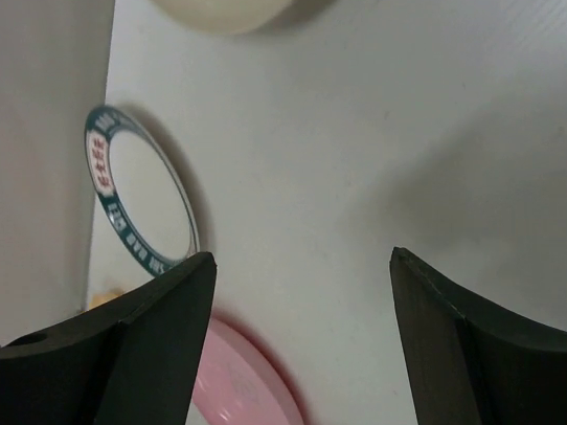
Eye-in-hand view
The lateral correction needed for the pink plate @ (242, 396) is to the left.
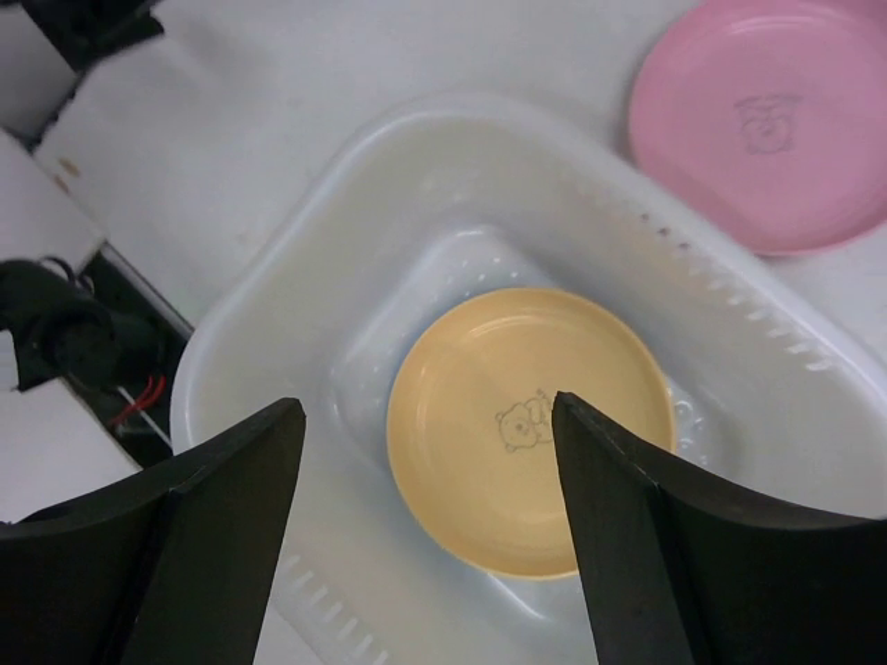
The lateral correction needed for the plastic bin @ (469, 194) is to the right.
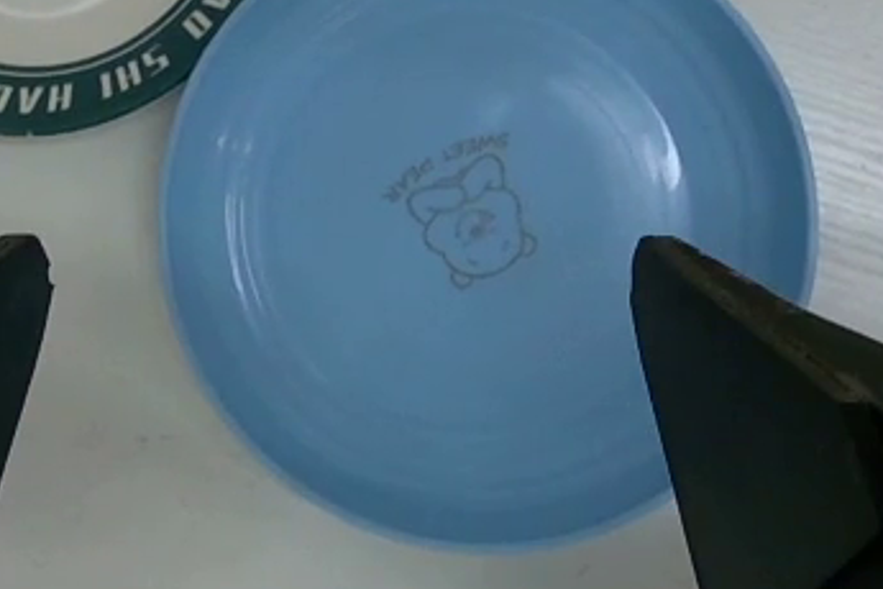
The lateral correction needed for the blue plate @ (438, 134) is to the right.
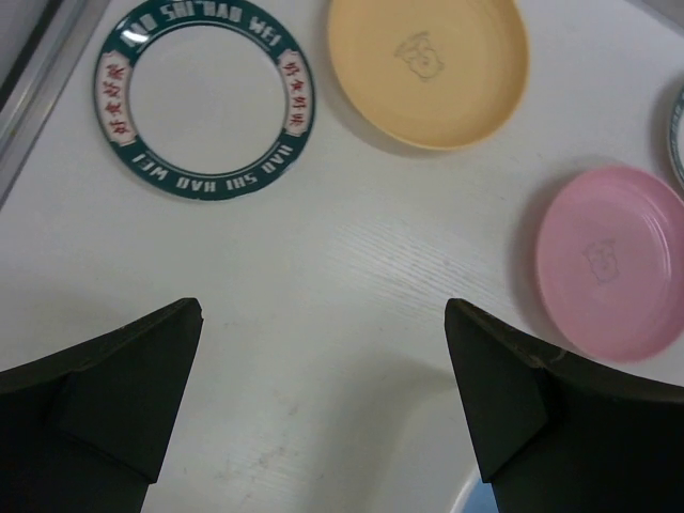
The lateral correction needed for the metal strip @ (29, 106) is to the left.
